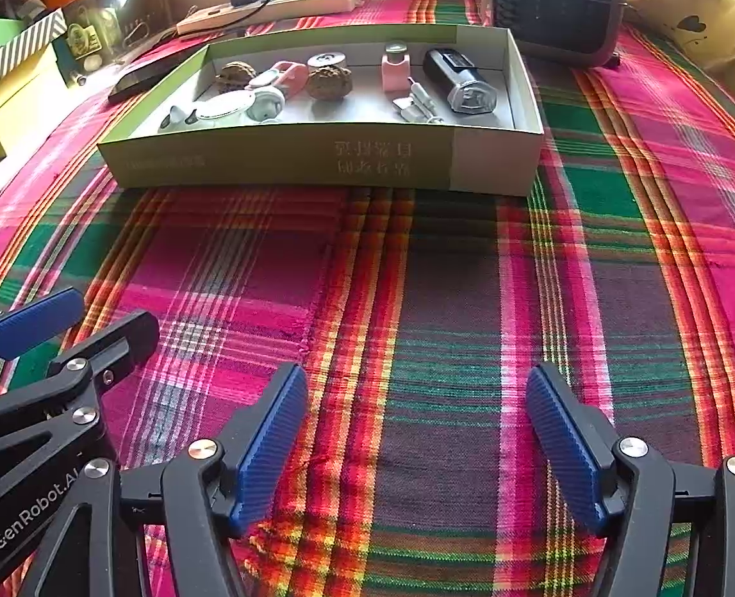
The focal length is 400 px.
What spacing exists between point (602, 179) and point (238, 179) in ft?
0.616

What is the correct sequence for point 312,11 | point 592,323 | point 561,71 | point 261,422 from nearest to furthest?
point 261,422, point 592,323, point 561,71, point 312,11

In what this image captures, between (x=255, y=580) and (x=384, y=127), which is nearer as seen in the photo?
(x=255, y=580)

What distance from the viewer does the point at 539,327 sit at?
13.0 cm

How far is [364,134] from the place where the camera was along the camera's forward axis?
15.3 cm

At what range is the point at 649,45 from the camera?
0.311 m

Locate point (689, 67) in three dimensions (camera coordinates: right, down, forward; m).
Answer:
(0.360, -0.260, 0.276)

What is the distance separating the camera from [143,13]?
452mm

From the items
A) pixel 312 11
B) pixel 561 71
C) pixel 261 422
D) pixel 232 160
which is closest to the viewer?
pixel 261 422

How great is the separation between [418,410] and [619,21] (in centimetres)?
31.2

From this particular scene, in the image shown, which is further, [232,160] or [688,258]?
[232,160]

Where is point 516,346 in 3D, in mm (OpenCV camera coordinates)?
(51, 17, 128)

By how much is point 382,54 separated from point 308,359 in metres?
0.229

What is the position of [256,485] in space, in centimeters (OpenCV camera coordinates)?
(-2.5, 4.0, 7.6)

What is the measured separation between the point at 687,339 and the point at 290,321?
15.5 centimetres

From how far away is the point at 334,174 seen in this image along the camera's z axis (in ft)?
0.572

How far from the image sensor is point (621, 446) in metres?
0.067

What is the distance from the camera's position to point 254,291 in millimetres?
154

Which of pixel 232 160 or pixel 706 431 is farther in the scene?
pixel 232 160

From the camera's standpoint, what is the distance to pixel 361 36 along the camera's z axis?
0.784 ft

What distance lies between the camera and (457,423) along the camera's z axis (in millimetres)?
116

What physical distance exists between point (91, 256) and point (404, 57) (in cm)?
22.4

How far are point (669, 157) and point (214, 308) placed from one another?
10.30 inches
